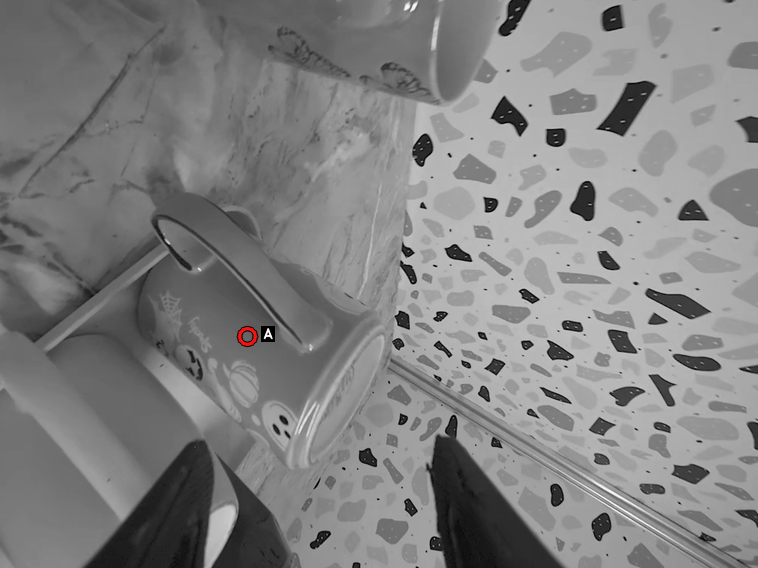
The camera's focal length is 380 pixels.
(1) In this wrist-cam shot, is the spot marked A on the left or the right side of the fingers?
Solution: left
